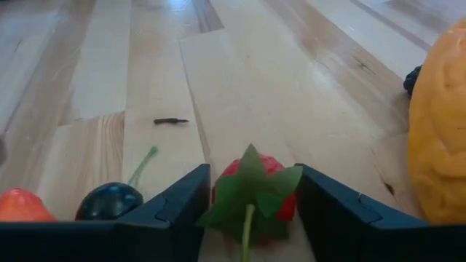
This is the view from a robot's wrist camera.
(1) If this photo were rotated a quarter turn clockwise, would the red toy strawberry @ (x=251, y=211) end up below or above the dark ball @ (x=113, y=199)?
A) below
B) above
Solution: A) below
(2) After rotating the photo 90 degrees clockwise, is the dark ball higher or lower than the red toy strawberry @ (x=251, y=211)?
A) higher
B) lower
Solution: A) higher
